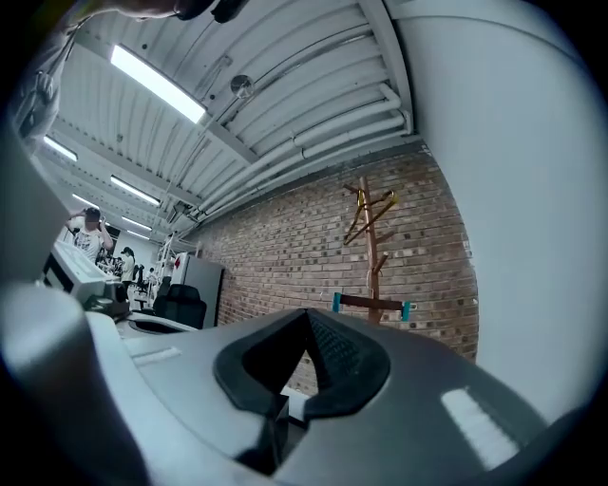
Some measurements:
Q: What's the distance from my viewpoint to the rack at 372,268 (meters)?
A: 0.435 meters
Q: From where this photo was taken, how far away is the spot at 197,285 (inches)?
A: 58.8 inches
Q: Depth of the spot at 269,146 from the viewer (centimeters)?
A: 158.2 centimeters
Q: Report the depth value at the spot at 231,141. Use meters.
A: 1.373 meters
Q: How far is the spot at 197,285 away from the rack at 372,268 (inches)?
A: 77.0 inches
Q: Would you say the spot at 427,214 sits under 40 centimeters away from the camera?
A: no
